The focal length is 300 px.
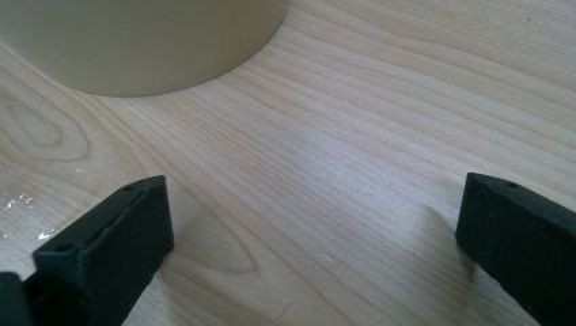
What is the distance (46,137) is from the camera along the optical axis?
0.114 m

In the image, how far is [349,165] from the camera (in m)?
0.109

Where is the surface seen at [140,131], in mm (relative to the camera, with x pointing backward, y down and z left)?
(-116, -12, 58)

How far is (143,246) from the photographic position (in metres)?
0.063

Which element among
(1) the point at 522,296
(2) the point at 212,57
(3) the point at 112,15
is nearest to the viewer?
(1) the point at 522,296

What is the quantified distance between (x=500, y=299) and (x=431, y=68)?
0.093m

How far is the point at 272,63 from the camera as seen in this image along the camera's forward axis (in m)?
0.132

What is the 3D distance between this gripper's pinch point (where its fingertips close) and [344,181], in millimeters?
13

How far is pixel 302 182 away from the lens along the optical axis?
0.347 feet

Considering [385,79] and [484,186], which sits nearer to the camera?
[484,186]

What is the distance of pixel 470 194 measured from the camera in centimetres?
8.0

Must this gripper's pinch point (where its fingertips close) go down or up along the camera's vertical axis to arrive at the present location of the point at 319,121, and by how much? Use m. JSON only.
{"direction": "up", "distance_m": 0.023}

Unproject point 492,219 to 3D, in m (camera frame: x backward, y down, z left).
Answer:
(-0.073, 0.014, -0.051)

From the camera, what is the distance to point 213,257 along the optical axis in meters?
0.094

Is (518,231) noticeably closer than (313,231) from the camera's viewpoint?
Yes

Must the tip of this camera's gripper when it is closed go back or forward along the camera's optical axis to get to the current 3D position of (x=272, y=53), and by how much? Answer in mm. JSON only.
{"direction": "forward", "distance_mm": 22}

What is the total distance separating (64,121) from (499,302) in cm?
16.7

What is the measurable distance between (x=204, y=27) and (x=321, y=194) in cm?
7.2

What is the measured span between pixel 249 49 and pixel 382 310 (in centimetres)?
11.1

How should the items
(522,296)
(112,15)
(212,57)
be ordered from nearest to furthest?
(522,296) < (112,15) < (212,57)

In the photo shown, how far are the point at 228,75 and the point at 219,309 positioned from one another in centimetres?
9.2

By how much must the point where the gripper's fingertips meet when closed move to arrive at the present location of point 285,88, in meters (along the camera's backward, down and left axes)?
(-0.013, -0.038, 0.009)

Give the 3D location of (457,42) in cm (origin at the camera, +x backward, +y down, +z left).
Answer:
(-13.8, -5.6, -8.0)

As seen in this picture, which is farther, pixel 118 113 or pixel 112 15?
pixel 118 113

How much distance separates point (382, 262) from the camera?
9.3 centimetres

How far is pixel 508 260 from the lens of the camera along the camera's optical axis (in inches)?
2.72
